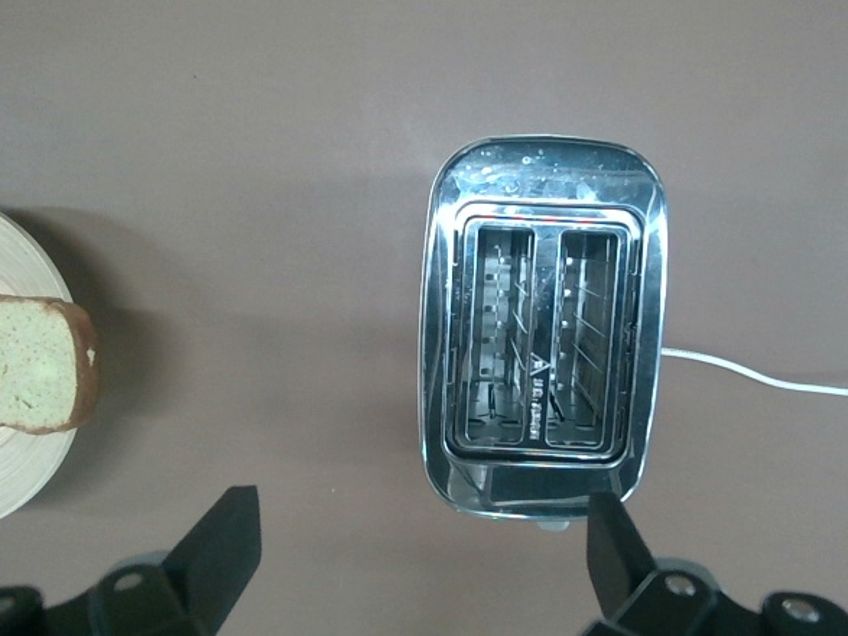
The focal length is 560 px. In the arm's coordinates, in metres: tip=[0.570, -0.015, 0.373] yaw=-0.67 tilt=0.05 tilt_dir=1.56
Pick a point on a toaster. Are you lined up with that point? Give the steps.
Toaster: at (543, 340)
Going straight down, the gripper lands at: (455, 369)
Error right in the image ≈ 0.058 m
Error up in the image ≈ 0.018 m
Image right, in the arm's axes = (cos(yaw), sin(yaw)) = (cos(-0.67), sin(-0.67)) = (0.784, -0.621)
Image up, in the arm's axes = (-sin(yaw), cos(yaw)) = (0.621, 0.784)
Move = error right * image right + error up * image up = 0.058 * (0.784, -0.621) + 0.018 * (0.621, 0.784) = (0.057, -0.022) m
Target = tip + move = (0.570, -0.015) + (0.057, -0.022) = (0.627, -0.037) m
Length of the move = sqrt(0.057^2 + (-0.022)^2) = 0.061 m
Lined up (within 0.02 m)? 0.061 >= 0.02, so no
